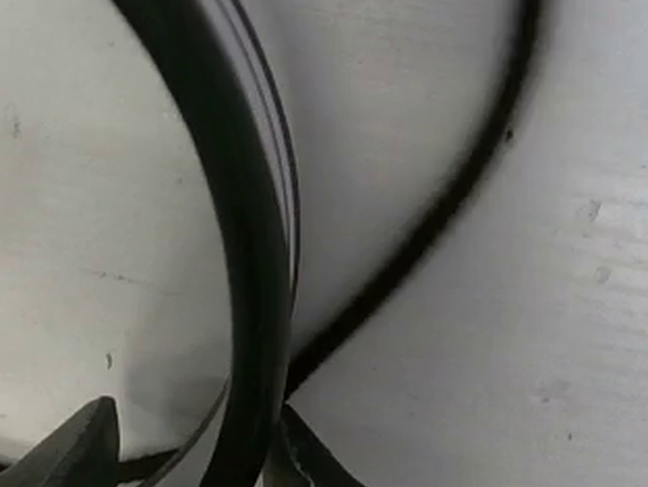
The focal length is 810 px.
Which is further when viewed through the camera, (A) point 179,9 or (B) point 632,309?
(B) point 632,309

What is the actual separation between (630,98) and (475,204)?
2.5 centimetres

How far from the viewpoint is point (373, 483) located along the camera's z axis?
0.483ft

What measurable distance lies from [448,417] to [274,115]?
0.193ft

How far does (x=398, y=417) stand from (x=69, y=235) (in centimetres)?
6.7

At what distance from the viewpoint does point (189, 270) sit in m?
0.14

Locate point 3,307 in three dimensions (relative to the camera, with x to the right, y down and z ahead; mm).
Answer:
(-63, 12, 153)

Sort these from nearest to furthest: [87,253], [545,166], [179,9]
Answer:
[179,9], [545,166], [87,253]

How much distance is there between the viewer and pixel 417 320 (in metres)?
0.14

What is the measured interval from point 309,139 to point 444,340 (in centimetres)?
3.9

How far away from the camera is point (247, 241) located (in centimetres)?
11.1

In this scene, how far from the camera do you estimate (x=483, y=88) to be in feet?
0.40

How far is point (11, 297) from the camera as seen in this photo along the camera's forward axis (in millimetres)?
151

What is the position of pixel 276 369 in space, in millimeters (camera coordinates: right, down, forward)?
(-7, 19, 118)

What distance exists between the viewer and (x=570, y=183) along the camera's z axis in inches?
4.86

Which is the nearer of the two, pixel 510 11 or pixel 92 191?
pixel 510 11

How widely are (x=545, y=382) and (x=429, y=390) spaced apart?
0.73 inches

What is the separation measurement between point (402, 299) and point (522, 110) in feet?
0.11

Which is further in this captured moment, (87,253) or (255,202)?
(87,253)

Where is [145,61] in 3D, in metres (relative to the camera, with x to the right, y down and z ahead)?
(-0.029, -0.029, 0.131)

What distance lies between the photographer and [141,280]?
14.4 cm

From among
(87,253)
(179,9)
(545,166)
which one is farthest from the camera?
(87,253)

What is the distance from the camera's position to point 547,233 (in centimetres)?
12.6
